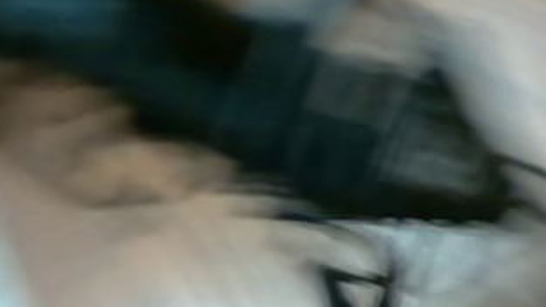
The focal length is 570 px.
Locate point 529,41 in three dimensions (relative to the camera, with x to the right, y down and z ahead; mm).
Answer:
(191, -85, 412)

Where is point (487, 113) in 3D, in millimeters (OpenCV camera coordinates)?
(158, -30, 406)

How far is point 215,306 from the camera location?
46.7 centimetres

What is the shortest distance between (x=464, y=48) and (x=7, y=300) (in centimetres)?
50.4

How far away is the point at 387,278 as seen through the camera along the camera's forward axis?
1.300ft

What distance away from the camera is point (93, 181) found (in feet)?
1.99

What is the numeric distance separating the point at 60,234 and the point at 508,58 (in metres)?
0.46

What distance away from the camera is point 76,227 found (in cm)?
59.2

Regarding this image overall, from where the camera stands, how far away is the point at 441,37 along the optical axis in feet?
1.49

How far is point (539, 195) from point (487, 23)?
0.492 ft

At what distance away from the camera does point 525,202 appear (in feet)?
1.20

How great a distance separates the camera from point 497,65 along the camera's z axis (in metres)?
0.42

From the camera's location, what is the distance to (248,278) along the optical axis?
460 mm

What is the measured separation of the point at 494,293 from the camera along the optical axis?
35.2 centimetres

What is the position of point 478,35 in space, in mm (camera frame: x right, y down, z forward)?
(160, -92, 436)
